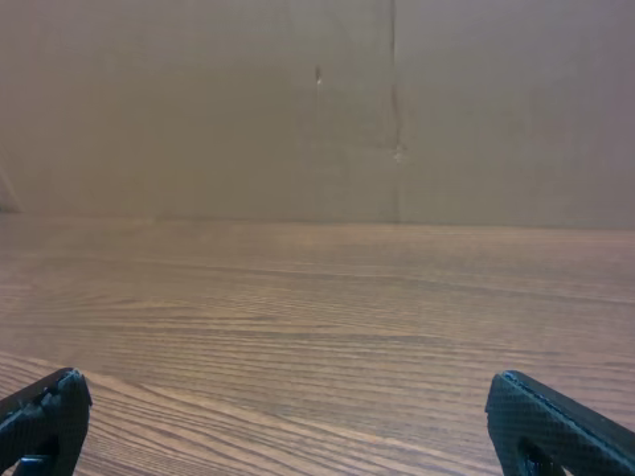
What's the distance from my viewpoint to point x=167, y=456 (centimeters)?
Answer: Close to 30.5 centimeters.
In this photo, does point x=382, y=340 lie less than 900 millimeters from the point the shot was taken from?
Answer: yes
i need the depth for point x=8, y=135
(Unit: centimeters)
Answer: Looks like 79.3 centimeters.
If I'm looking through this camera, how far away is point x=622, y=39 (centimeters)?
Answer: 47.1 centimeters.
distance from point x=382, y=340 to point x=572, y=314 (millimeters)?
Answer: approx 177 millimeters
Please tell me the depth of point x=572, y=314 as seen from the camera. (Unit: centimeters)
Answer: That's 41.4 centimeters.
